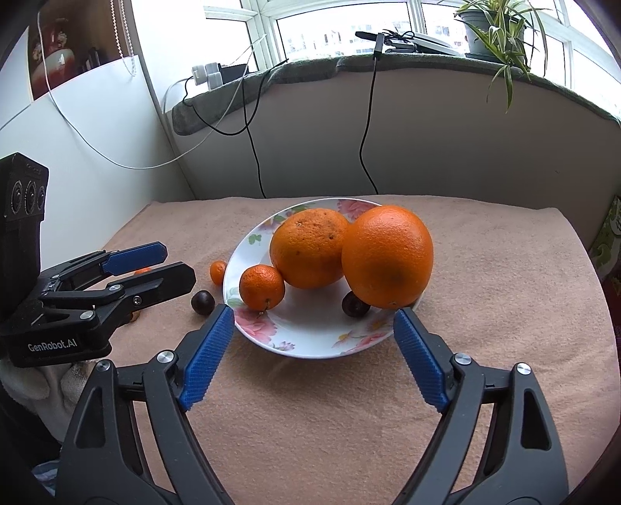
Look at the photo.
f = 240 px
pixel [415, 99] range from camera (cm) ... 31.3
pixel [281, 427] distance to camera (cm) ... 12.8
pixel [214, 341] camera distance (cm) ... 8.8
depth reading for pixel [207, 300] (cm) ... 21.6
